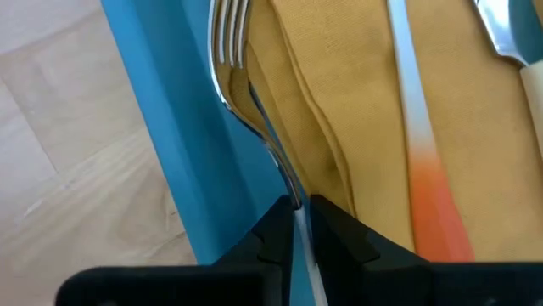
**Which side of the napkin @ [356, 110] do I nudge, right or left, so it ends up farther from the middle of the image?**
left

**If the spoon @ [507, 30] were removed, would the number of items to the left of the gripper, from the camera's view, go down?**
no

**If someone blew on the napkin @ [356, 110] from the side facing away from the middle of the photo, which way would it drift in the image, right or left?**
left

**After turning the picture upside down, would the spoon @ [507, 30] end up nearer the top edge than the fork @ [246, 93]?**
no

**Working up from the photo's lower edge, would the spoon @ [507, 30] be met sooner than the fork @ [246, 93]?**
no

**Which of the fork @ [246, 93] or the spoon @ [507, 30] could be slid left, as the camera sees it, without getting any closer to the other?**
the fork

